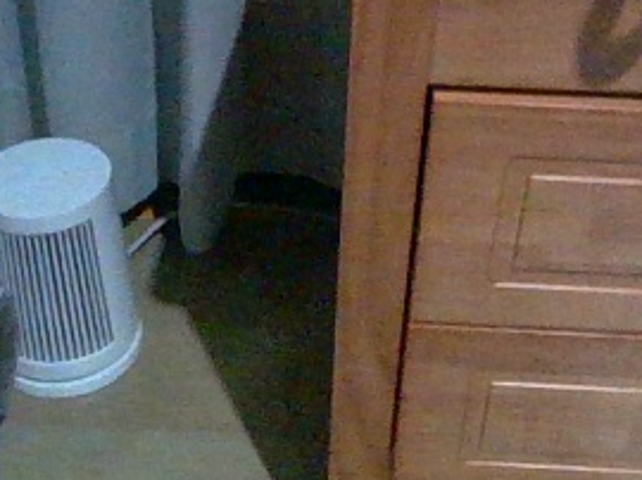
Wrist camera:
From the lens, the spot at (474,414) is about 0.57 m away.
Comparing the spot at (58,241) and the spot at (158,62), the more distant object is the spot at (158,62).
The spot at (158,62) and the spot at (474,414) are 0.50 m apart.
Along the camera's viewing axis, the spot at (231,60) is 0.83 m out.
